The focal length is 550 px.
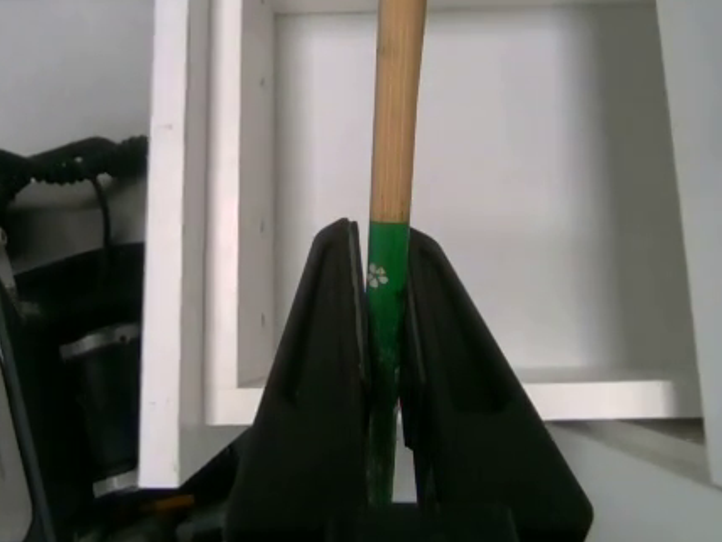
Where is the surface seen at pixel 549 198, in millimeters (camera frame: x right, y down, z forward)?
(135, -53, 403)

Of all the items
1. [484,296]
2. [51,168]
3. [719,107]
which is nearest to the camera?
[719,107]

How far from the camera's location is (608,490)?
0.304 meters

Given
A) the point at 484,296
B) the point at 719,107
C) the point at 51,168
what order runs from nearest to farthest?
1. the point at 719,107
2. the point at 484,296
3. the point at 51,168

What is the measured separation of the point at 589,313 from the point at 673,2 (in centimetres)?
21.7

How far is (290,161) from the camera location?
403mm

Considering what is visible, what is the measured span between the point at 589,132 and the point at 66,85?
778 mm

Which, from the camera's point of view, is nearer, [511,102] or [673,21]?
[673,21]

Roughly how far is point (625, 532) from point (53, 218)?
2.072 feet

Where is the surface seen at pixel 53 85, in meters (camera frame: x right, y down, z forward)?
(-0.483, -0.292, 0.833)

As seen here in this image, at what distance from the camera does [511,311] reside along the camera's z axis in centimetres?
39.1

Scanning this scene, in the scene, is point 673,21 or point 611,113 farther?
point 611,113

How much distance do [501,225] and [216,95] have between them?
0.713 ft

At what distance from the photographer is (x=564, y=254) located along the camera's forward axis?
395 mm

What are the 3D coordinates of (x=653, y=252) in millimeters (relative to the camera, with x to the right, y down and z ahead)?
(203, -13, 391)

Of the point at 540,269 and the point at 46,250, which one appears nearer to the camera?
the point at 540,269

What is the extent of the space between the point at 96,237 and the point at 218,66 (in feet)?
1.318

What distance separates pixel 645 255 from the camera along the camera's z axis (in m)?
0.391

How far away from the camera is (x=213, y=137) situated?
0.291 meters

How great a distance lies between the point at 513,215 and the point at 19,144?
0.783 m

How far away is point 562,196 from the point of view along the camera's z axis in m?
0.403

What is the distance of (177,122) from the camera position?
25.9 centimetres

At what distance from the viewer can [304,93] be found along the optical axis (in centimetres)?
41.1
